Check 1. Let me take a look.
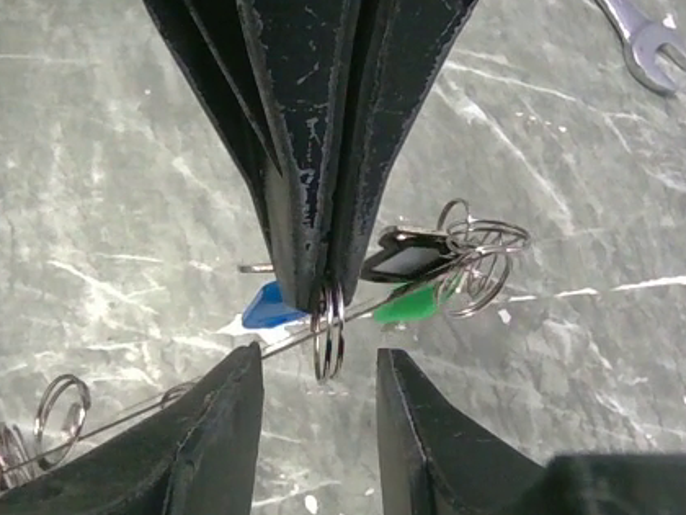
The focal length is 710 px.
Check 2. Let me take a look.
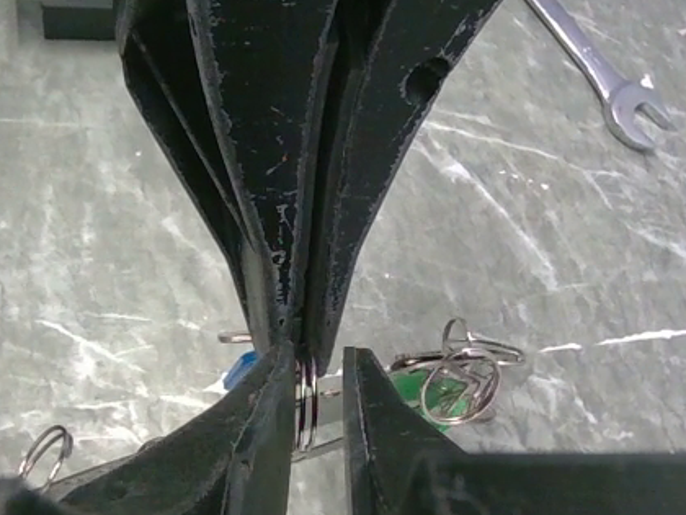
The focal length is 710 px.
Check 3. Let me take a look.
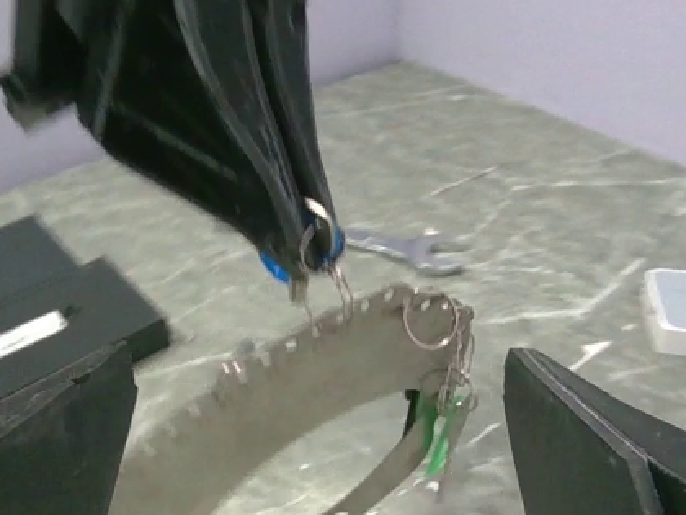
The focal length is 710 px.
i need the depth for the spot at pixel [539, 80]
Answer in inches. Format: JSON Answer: {"result_in": 31.5}
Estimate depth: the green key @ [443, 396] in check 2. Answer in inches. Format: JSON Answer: {"result_in": 14.5}
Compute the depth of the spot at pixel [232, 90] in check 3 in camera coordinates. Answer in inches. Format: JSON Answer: {"result_in": 7.3}
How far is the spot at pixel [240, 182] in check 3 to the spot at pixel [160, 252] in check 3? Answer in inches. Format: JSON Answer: {"result_in": 15.8}
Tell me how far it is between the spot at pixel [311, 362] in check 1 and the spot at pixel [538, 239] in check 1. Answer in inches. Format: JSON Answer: {"result_in": 6.0}
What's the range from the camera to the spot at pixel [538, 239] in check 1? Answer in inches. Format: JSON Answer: {"result_in": 15.8}
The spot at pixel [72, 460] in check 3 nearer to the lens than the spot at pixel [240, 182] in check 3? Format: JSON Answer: {"result": true}
